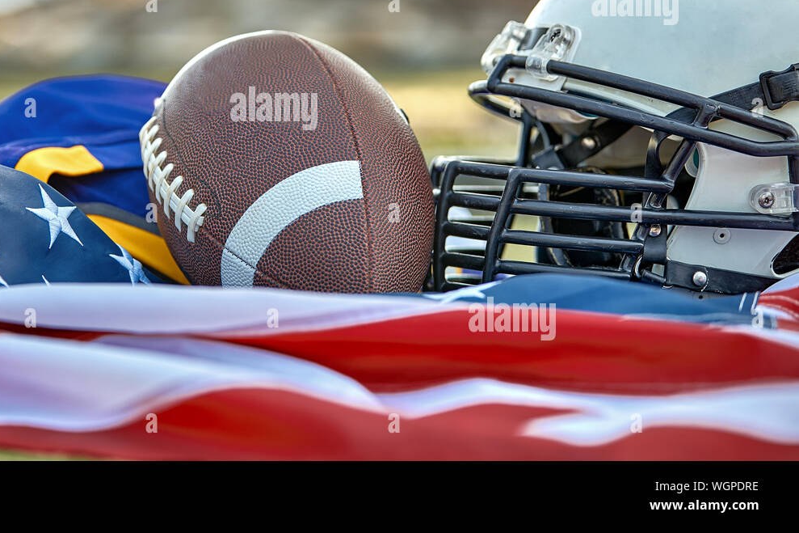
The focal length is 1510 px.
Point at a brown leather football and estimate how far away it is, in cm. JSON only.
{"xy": [287, 170], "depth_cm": 102.7}
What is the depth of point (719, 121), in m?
1.065
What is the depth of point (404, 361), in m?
0.946
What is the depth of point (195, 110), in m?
1.071
